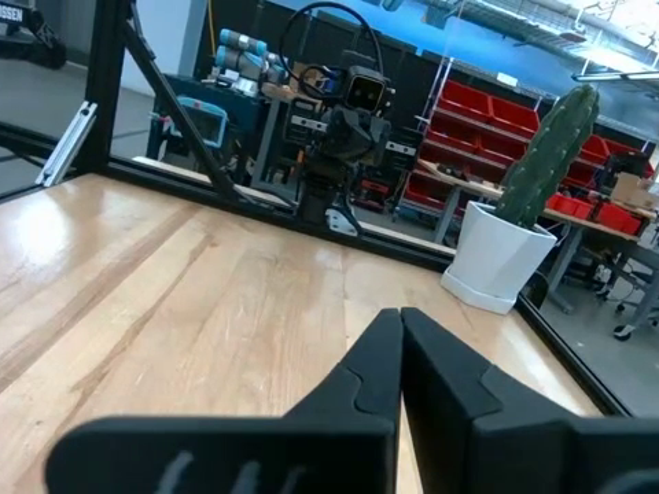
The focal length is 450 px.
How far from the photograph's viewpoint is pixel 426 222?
14.949 feet

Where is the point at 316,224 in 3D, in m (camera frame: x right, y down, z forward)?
(-0.021, -0.038, 0.760)

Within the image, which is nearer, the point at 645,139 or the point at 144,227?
the point at 144,227

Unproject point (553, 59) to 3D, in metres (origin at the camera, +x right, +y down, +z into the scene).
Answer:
(2.560, -2.134, 4.939)

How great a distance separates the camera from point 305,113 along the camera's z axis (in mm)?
572

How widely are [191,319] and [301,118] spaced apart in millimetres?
281

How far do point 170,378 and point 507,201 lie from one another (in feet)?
1.737

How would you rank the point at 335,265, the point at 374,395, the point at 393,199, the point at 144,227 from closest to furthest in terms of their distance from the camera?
the point at 374,395
the point at 144,227
the point at 335,265
the point at 393,199

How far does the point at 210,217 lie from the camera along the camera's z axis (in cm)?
70.3

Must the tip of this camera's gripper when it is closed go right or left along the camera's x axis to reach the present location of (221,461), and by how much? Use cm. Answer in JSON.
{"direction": "left", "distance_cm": 2.5}

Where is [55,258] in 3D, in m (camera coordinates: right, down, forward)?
(-0.275, 0.012, 0.461)

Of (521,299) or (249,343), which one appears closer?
(249,343)

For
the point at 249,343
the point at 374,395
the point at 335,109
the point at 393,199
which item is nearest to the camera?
the point at 374,395

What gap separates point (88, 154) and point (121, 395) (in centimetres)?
52.5

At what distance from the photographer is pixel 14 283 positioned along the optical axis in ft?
1.322

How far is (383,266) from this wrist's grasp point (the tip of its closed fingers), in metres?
0.623

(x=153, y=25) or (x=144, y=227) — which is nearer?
(x=144, y=227)

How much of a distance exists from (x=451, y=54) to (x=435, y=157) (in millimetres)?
1437

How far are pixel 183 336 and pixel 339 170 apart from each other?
0.406m

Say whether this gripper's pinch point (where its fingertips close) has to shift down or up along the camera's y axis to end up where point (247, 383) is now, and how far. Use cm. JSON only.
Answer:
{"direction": "down", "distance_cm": 9.2}

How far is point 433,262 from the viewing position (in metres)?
0.781

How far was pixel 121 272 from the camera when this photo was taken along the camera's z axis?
0.472 meters

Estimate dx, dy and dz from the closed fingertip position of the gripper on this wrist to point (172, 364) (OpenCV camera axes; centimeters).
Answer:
(-14.2, 7.5, 25.5)

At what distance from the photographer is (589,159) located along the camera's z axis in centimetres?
448.3

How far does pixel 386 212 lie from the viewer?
4.592m

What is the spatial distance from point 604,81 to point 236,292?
584.6 cm

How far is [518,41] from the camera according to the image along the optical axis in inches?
192.26
